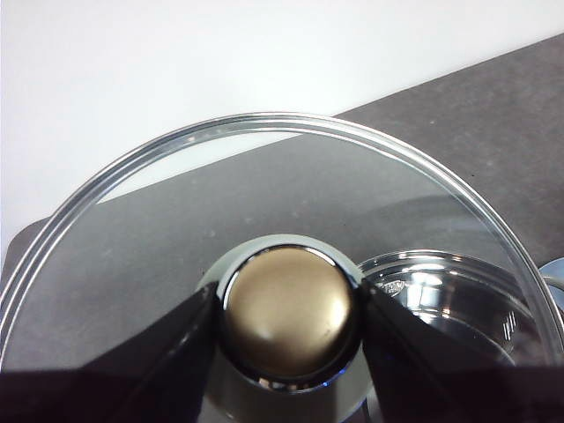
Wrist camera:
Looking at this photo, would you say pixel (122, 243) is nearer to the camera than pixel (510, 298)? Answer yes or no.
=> No.
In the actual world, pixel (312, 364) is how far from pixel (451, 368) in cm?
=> 4.1
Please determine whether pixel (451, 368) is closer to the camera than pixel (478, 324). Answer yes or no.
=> Yes.
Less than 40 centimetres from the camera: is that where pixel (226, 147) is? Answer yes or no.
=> No.
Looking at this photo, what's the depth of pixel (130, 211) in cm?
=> 77.0
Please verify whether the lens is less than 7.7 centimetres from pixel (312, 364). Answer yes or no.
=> No.
